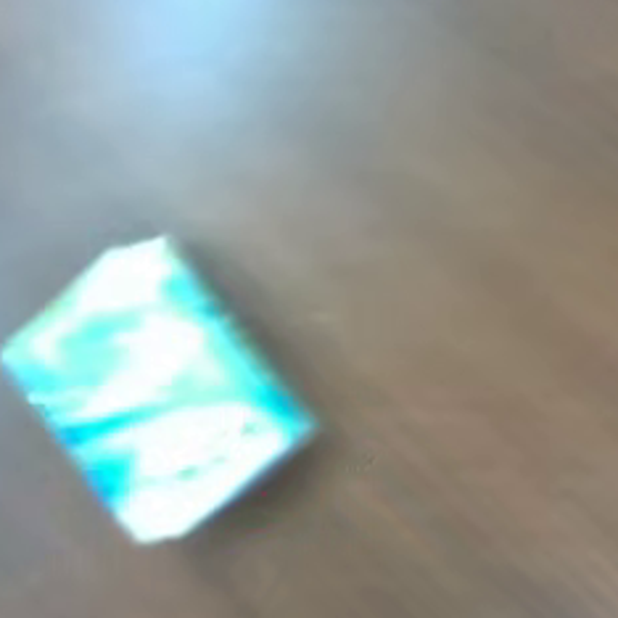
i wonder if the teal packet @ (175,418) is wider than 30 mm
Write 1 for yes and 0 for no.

1

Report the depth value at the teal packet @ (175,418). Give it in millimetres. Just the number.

251

